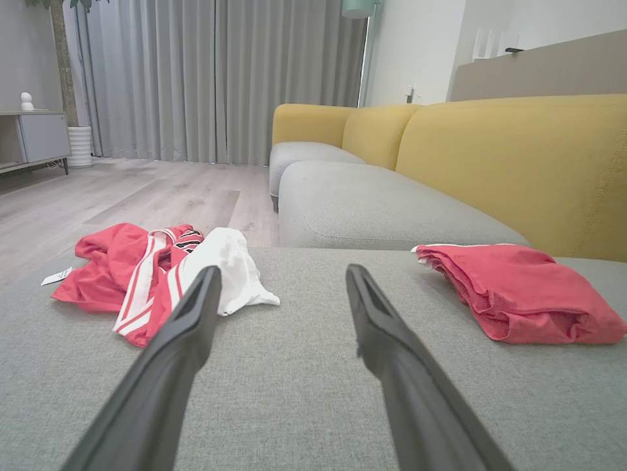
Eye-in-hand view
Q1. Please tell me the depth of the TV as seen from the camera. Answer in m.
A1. There isn't a TV in this view.

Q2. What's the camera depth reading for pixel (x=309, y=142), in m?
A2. I'd estimate 2.89 m.

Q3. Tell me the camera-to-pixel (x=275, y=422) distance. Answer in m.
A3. Maybe 0.21 m.

